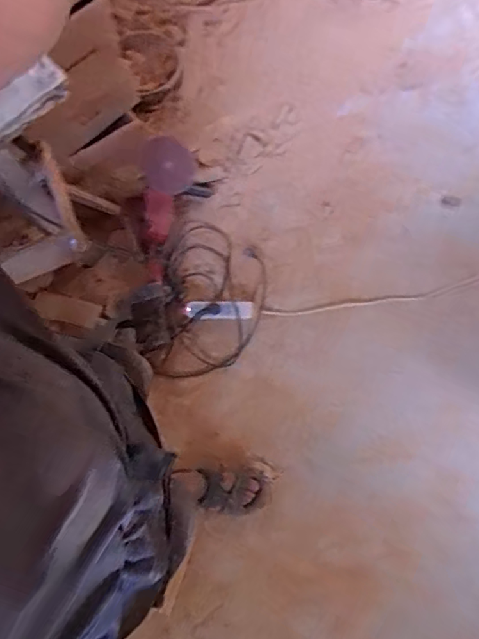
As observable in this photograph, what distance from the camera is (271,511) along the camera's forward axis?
136.1 centimetres

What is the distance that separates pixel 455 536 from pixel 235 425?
2.120 ft

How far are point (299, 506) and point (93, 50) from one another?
1466 mm

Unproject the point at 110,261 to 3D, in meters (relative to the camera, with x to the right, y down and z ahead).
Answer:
(-0.407, -0.183, 1.596)

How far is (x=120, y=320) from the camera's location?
5.034ft

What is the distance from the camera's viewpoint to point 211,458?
1.40m

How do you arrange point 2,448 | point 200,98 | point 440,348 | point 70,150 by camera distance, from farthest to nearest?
point 200,98 > point 70,150 > point 440,348 > point 2,448

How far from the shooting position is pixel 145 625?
1.28 m

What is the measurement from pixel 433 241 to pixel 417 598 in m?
1.02

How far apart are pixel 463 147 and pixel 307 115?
54.5 cm

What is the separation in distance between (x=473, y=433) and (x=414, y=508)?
265 mm

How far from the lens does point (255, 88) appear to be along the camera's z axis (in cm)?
184.0

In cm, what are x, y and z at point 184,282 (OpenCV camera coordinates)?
(-17.0, -11.7, 157.1)

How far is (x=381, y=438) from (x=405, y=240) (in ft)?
2.08

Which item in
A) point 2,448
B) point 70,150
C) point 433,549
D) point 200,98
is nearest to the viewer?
point 2,448

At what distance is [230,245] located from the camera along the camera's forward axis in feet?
5.31

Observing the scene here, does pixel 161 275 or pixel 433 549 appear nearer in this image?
pixel 433 549

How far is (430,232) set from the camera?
159.8 cm

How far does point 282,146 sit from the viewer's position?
5.665ft

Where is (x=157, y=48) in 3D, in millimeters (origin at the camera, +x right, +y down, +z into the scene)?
(-304, -1003, 1860)

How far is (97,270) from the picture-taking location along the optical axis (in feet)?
5.19

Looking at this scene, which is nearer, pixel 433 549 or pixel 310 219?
pixel 433 549

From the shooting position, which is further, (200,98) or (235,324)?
(200,98)
